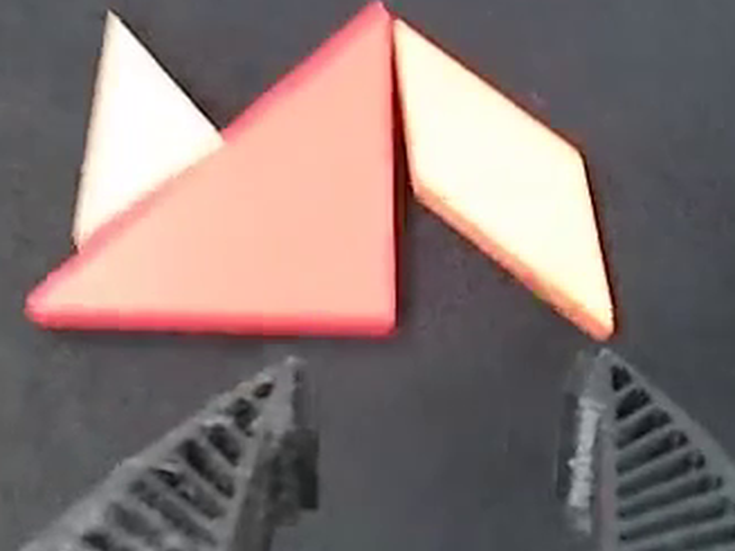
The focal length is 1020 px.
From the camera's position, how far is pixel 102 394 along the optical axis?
19.5 centimetres

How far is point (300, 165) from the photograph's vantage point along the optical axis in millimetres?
205

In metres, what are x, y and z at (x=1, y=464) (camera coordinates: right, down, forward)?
(-0.067, 0.035, 0.190)

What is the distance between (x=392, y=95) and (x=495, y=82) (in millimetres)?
24

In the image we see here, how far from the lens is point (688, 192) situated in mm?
217

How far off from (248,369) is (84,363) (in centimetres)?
3.1

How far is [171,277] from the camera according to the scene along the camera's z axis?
0.196 metres

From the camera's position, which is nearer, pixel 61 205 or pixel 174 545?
pixel 174 545

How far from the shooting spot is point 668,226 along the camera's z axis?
0.703ft

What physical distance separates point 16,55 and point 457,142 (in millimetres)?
94

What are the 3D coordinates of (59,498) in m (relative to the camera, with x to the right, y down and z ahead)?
(-0.056, 0.041, 0.189)

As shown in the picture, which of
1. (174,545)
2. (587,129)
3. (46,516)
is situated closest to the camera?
(174,545)

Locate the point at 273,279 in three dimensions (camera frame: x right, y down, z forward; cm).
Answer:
(-1.8, 0.1, 19.8)

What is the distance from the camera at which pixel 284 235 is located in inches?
7.90

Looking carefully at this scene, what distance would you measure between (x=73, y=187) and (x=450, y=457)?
9.3 cm

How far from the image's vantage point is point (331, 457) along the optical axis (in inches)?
7.67

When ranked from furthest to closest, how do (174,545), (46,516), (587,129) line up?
1. (587,129)
2. (46,516)
3. (174,545)

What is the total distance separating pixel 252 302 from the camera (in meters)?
0.196

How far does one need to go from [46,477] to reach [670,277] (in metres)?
0.129

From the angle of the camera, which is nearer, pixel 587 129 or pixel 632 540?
pixel 632 540

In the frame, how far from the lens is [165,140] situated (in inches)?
8.03

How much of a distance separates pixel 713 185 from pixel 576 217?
0.110ft

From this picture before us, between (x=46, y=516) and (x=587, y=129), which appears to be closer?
(x=46, y=516)
